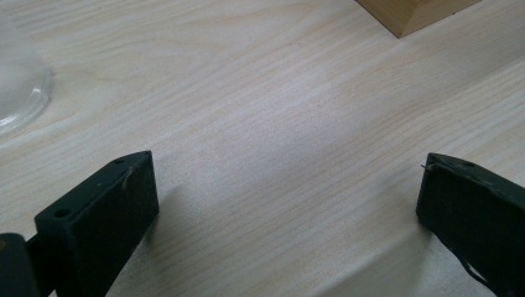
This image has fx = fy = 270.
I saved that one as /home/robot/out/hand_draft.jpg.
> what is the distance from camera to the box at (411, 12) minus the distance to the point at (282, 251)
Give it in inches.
1.2 inches
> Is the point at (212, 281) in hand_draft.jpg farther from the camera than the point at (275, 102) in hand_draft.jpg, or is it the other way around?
the point at (275, 102) in hand_draft.jpg
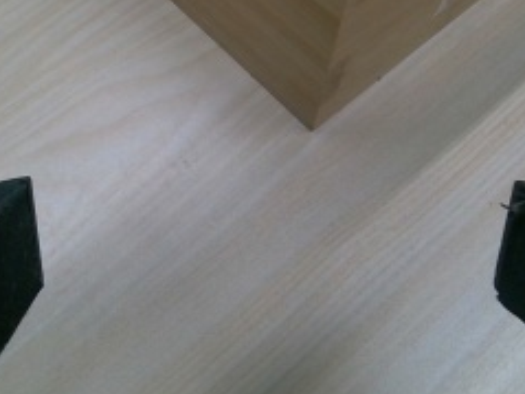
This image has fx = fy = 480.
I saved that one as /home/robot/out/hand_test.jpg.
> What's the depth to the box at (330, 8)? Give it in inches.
5.2 inches
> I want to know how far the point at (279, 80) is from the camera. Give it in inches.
7.0 inches
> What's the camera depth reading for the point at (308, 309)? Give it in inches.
6.3 inches
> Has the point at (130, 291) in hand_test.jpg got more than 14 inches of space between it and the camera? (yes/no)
no
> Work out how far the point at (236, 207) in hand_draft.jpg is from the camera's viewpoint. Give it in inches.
3.8 inches
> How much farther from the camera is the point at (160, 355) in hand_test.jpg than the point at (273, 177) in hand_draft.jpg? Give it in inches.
2.0 inches
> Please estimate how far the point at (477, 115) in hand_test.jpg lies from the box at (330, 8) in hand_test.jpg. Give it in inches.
3.5 inches
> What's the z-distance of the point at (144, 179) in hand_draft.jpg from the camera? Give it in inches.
3.1 inches
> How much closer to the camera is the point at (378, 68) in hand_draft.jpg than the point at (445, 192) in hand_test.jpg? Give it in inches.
2.1 inches
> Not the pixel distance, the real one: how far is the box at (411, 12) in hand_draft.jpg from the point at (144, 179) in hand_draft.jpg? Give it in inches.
5.2 inches
